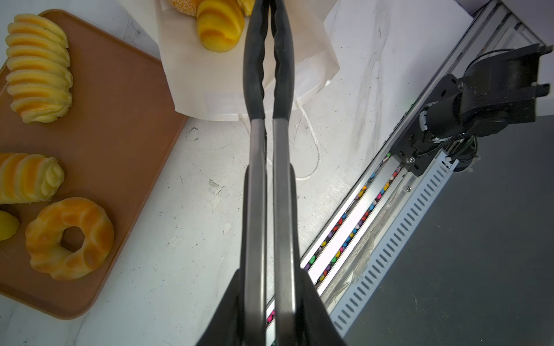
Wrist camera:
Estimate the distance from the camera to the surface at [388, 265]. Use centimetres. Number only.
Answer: 34.5
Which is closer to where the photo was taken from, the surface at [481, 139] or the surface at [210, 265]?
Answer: surface at [210, 265]
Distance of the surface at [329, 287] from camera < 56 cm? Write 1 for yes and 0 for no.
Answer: 1
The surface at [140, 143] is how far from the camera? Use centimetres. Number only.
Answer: 31.3
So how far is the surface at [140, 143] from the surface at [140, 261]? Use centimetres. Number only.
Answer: 17.3
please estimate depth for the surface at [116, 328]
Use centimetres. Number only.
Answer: 29.1
